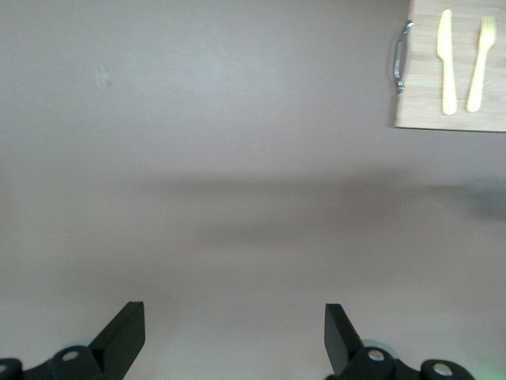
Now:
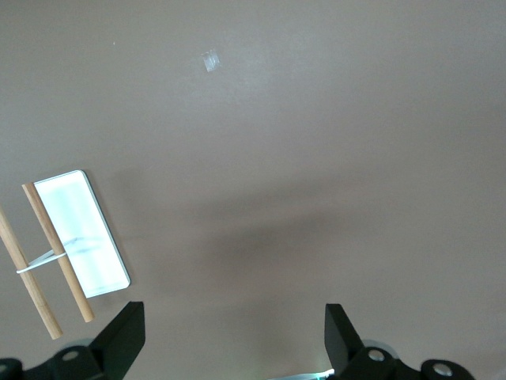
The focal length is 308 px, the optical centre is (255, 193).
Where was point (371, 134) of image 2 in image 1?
[243, 189]
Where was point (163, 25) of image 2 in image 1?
[57, 28]
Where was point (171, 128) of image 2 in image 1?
[46, 132]
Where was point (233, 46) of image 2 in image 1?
[128, 71]
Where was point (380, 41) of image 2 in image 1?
[267, 109]
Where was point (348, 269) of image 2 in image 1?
[198, 306]
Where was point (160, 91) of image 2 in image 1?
[41, 92]
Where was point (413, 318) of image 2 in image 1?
[250, 360]
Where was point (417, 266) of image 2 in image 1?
[261, 315]
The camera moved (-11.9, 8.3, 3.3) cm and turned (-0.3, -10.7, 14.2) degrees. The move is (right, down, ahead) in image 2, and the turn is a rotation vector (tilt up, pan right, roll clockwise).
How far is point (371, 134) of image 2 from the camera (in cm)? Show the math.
Same point in image 1: (243, 189)
Lens distortion: small
Corrected for the turn = (243, 189) rotated by (0.3, 10.7, -14.2) degrees = (299, 183)
Disparity in x = 299 − 371 = -72 px
Pixels from centre = 299 − 255 = 44 px
Depth = (focal length × move right − pixels from centre × move ahead) / disparity = (308 × (-11.9) − 44 × 3.3) / (-72) = (-3665.2 − 145.2) / (-72) = -3810.4 / (-72) = 52.9 cm
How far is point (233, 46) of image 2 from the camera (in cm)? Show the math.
Same point in image 1: (128, 71)
Lens distortion: small
Corrected for the turn = (128, 71) rotated by (0.3, 10.7, -14.2) degrees = (166, 103)
Disparity in x = 166 − 233 = -67 px
Pixels from centre = 166 − 255 = -89 px
Depth = (focal length × move right − pixels from centre × move ahead) / disparity = (308 × (-11.9) − (-89) × 3.3) / (-67) = (-3665.2 − (-293.7)) / (-67) = -3371.5 / (-67) = 50.3 cm
